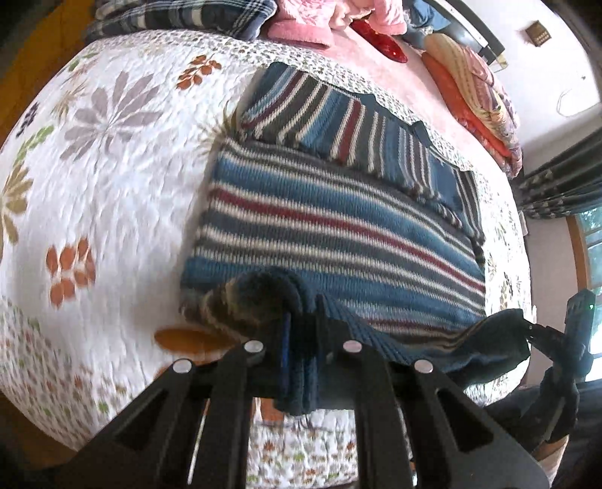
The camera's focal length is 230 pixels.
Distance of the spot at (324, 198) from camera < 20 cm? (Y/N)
N
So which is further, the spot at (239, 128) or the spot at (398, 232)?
The spot at (398, 232) sits farther back.
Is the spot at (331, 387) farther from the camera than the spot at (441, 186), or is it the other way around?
The spot at (441, 186) is the more distant one.
